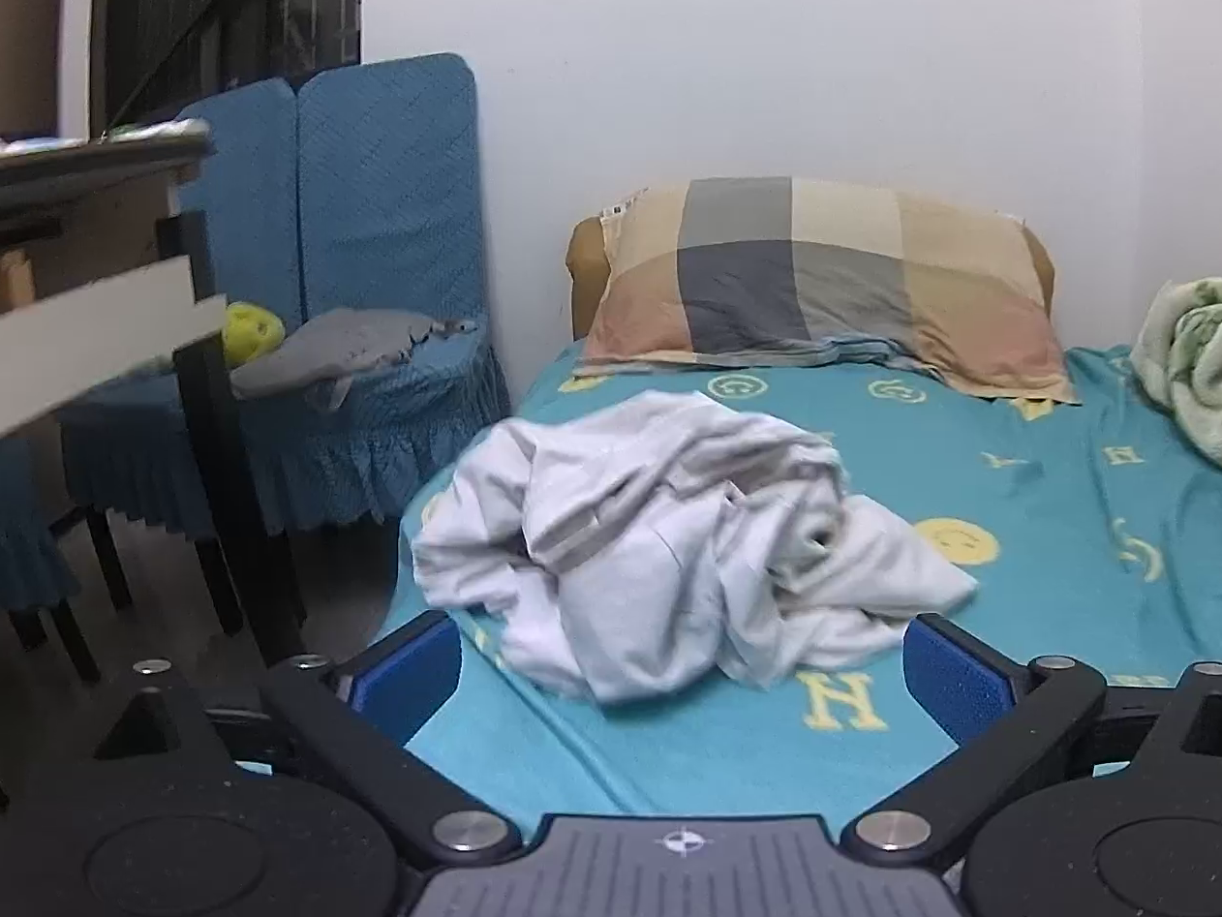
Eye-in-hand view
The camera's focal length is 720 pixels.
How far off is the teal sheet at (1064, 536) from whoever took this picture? Somewhere near 0.553 metres.
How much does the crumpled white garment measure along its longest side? I make the crumpled white garment about 0.324 metres.
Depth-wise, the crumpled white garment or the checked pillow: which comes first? The crumpled white garment is closer.
